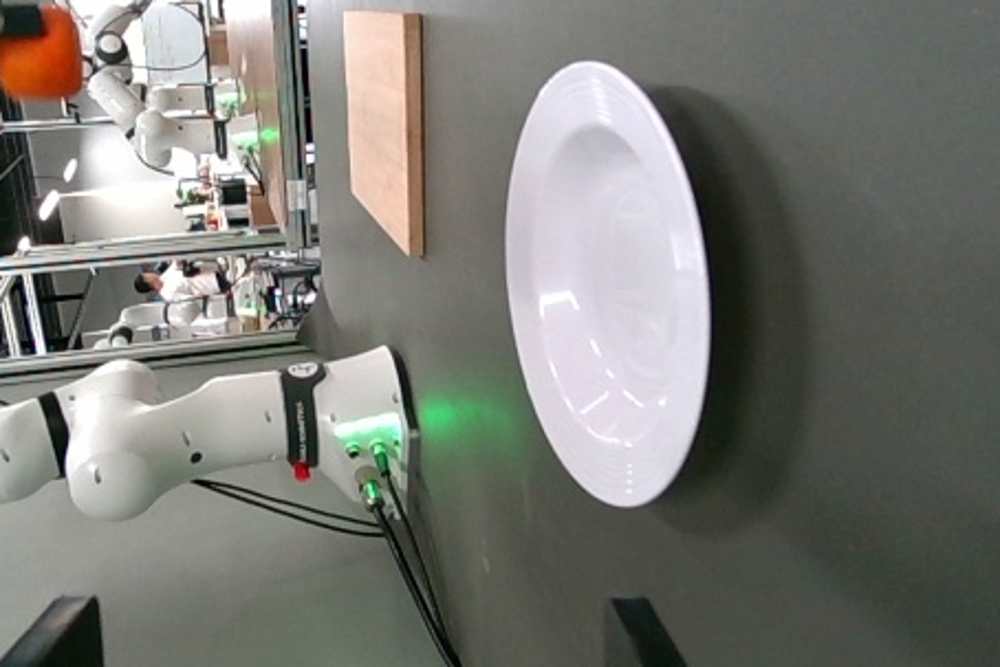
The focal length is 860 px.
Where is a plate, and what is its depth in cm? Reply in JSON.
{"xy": [606, 311], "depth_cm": 46.2}
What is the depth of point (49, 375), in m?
1.563
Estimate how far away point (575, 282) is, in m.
0.488
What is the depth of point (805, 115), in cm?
30.8
